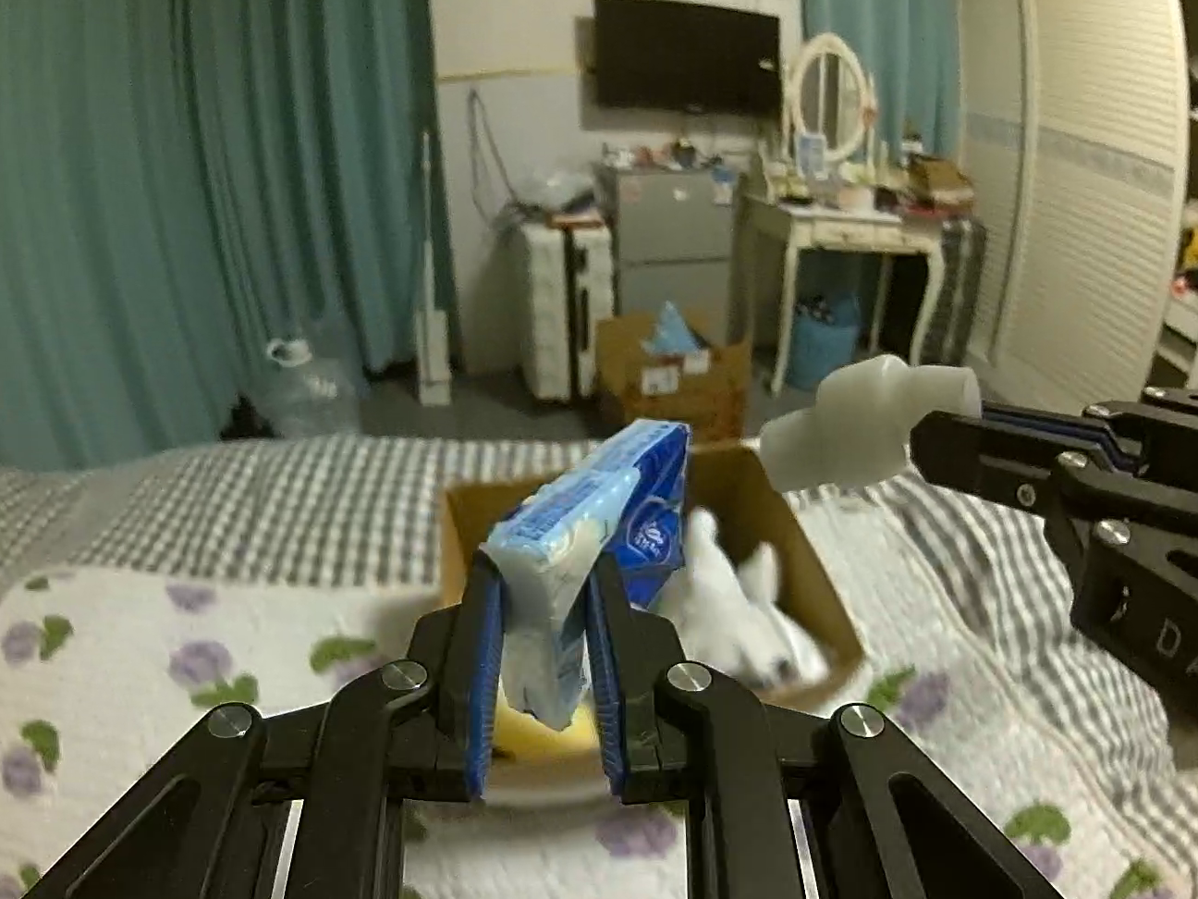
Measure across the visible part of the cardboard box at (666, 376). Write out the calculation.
Physical size ≈ 46.1 cm
Endpoints: (598, 376), (750, 376)
Size in pixels = 750 − 598 = 152 px
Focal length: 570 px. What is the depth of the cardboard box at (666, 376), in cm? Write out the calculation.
Depth = focal length × physical size ÷ size in pixels = 570 × 46.1 ÷ 152 = 172.9 cm
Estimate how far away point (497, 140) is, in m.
1.843
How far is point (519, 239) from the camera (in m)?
1.724
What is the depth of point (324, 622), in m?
0.380
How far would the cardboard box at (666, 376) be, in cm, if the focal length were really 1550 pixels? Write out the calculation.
Depth = focal length × physical size ÷ size in pixels = 1550 × 46.1 ÷ 152 = 470.1 cm
